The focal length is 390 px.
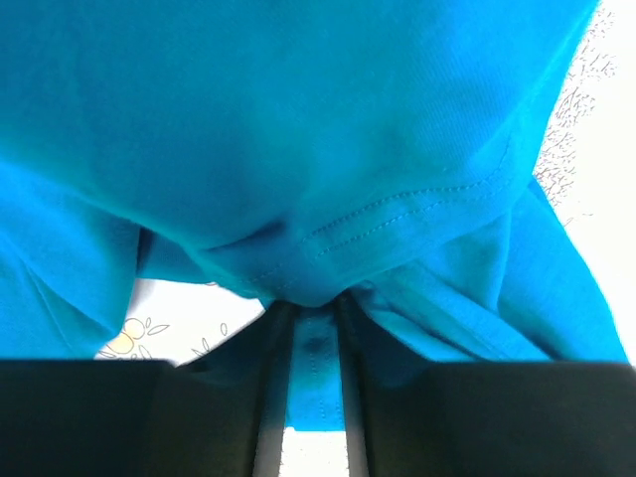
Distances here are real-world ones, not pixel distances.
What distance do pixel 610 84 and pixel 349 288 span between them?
111mm

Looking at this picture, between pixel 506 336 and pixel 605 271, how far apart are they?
0.066 meters

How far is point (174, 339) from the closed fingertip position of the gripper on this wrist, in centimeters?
6.4

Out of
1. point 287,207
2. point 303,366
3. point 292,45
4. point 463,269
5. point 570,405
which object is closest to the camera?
point 570,405

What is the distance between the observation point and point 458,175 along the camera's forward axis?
9.6 cm

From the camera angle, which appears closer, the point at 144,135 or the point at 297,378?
the point at 144,135

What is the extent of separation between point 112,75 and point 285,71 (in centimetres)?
3.0

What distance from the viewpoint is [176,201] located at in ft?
0.280

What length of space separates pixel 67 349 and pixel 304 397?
0.087m

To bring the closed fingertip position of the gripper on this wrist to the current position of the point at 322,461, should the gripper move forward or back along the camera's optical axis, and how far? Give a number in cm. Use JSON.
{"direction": "forward", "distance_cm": 4.0}

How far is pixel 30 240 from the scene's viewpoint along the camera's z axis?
4.30 inches

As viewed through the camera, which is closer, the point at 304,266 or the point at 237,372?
the point at 237,372

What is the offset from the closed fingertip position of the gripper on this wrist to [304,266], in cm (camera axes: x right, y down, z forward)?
(-0.3, -1.2, -3.8)

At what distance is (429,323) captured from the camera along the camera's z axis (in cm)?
12.8

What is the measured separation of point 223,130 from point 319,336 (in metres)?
0.084

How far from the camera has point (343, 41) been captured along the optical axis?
0.227 ft

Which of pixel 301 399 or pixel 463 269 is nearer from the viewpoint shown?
pixel 463 269

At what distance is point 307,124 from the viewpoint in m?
0.080

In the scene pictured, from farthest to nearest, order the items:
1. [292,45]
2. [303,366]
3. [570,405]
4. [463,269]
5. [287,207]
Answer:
[303,366] → [463,269] → [287,207] → [292,45] → [570,405]

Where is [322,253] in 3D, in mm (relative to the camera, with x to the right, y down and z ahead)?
(1, 3, 109)

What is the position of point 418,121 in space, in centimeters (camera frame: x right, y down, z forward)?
(2.1, -2.5, 8.2)

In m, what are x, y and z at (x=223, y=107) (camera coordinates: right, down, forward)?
(-0.018, -0.026, 0.074)

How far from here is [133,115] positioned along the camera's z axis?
0.236 ft

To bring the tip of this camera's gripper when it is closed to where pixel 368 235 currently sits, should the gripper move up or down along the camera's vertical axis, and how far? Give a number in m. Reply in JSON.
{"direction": "up", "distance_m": 0.021}

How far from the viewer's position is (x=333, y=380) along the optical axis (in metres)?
0.150

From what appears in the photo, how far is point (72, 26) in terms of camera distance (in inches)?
2.46

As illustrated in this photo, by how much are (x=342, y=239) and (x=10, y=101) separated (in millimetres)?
76
